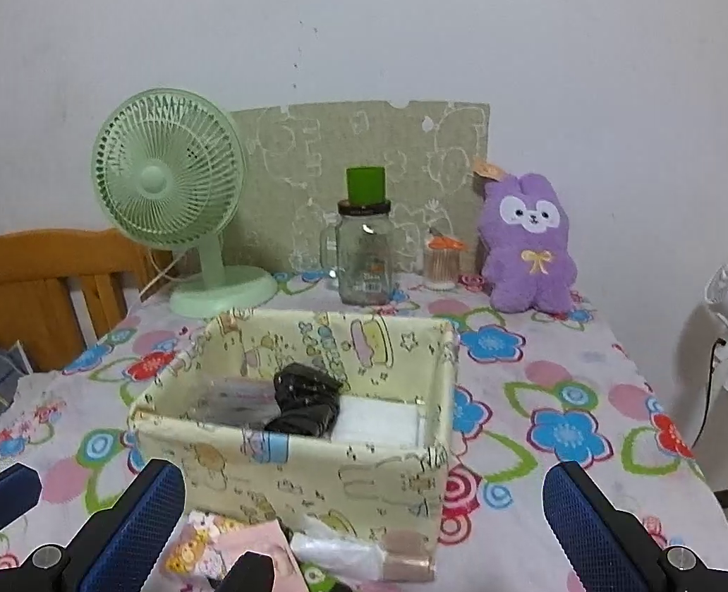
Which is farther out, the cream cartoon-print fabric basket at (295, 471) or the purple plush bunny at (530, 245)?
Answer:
The purple plush bunny.
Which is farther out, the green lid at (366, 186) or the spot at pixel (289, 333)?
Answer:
The green lid at (366, 186).
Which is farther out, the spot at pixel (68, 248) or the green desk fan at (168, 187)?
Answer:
The spot at pixel (68, 248).
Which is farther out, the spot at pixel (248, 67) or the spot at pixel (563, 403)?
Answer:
The spot at pixel (248, 67).
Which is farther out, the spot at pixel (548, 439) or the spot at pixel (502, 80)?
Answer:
The spot at pixel (502, 80).
